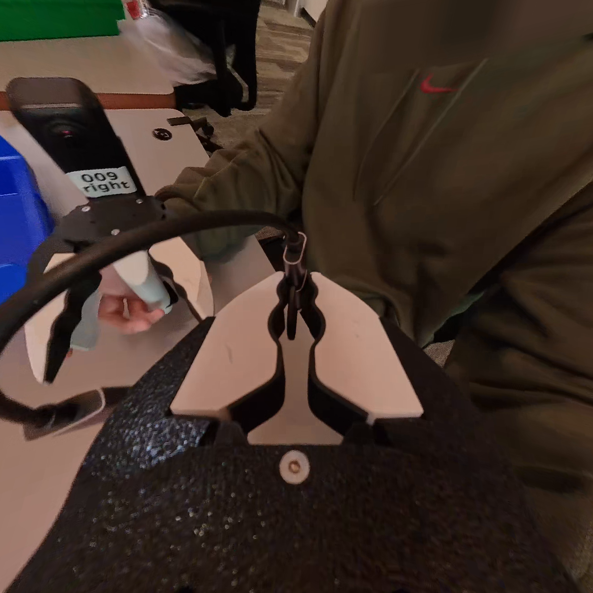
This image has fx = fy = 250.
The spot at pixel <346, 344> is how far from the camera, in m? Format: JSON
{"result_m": 0.082}
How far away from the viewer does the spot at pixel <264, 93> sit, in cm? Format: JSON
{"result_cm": 197.6}
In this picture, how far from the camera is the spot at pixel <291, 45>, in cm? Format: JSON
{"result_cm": 249.4}
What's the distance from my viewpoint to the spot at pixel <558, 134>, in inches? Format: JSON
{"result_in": 8.2}
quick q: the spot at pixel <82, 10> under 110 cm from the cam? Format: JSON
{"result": true}
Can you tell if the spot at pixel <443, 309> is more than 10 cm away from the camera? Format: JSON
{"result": true}
